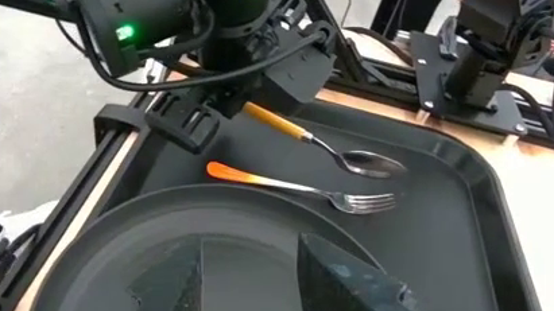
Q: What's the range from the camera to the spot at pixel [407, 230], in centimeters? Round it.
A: 42 centimeters.
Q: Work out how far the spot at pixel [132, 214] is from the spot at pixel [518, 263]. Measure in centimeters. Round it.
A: 32 centimeters.
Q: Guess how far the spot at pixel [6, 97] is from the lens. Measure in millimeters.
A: 1614 millimeters.
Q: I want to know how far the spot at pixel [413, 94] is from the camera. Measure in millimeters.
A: 568 millimeters.
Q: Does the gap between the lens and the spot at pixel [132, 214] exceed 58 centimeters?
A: No.
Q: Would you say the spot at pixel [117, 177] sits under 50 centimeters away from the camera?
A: Yes.
